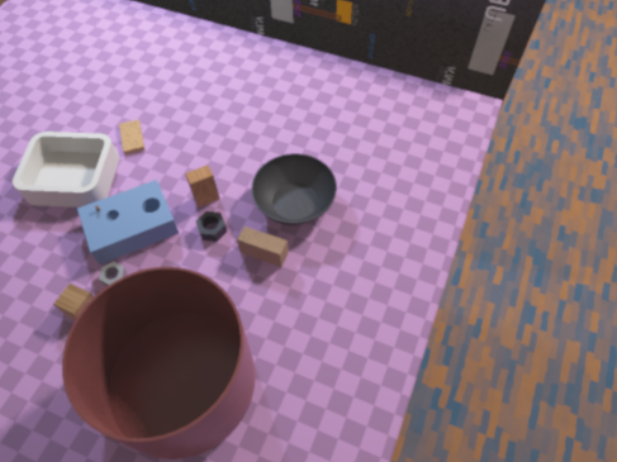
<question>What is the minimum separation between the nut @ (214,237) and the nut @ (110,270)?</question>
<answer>3.7in</answer>
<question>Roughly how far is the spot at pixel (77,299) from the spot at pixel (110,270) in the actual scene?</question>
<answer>2.1in</answer>
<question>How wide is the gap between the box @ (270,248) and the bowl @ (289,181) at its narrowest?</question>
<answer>0.8in</answer>
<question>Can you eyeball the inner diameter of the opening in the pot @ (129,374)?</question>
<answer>5.9in</answer>
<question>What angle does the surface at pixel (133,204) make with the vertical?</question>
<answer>90°</answer>
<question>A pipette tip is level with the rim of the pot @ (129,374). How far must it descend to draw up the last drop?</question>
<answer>4.1in</answer>
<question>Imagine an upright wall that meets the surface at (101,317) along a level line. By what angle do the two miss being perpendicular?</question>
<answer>90°</answer>
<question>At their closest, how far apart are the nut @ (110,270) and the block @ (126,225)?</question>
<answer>0.5in</answer>
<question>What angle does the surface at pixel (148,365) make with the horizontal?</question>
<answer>0°</answer>
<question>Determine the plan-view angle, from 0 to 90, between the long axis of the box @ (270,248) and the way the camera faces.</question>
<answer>67°</answer>
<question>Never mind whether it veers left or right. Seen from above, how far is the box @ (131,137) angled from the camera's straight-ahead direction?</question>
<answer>16°</answer>
